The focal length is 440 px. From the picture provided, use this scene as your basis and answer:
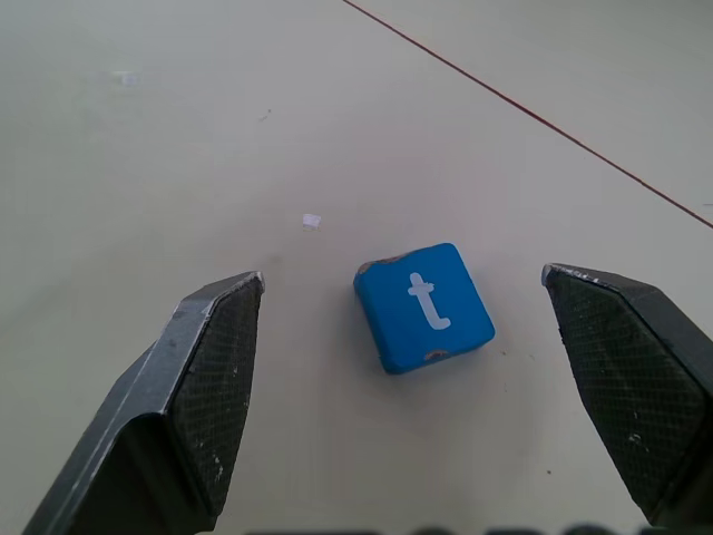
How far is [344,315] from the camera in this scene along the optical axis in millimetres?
123

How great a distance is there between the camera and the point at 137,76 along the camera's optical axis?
6.43 inches

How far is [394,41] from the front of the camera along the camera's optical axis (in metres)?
0.191

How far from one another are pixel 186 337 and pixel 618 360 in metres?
0.071

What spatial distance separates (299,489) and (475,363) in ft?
0.179

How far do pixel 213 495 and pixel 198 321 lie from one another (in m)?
0.027

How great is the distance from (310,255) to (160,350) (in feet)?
0.232

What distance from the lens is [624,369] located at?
0.236ft

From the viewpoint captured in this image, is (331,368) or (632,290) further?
(331,368)

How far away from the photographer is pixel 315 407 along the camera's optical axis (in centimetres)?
10.8

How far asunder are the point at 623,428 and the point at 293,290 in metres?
0.084

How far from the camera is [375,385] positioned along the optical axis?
114 millimetres

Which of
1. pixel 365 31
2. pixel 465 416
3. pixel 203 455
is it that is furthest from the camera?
pixel 365 31

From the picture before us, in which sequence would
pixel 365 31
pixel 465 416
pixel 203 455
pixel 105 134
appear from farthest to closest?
pixel 365 31, pixel 105 134, pixel 465 416, pixel 203 455

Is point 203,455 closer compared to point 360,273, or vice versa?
point 203,455

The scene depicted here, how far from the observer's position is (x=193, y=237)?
0.431ft

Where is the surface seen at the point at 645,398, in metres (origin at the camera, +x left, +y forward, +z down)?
(-0.045, 0.067, 0.020)

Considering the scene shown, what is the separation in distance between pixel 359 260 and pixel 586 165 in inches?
3.92

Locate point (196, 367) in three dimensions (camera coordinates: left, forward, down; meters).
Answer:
(0.023, 0.065, 0.015)

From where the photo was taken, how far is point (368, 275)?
11.9cm

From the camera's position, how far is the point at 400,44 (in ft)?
0.625

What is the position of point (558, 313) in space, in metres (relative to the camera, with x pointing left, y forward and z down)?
(-0.045, 0.096, 0.010)

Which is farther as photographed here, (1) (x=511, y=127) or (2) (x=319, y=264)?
(1) (x=511, y=127)
